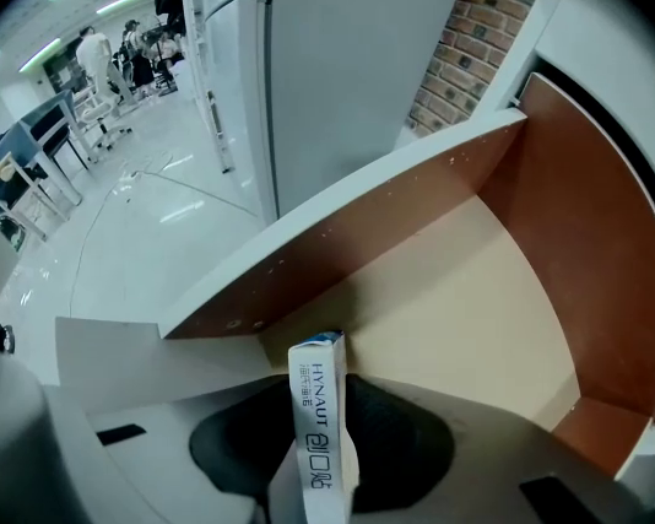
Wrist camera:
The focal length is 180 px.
> camera to the spot at (x=318, y=173) distance pls
Use centimetres.
62.6
> Distance to the spot at (x=228, y=244) exceeds distance to the spot at (x=260, y=190) by how much? Use centimetres.
22.7
> How far from the camera would you say the spot at (x=294, y=134) is? Use centimetres.
44.5
> From this vantage point, how far off is the spot at (x=400, y=127)? Use centimetres.
63.9
> Distance of the spot at (x=189, y=188) relative to the spot at (x=183, y=176)? Use centimetres.
15.9
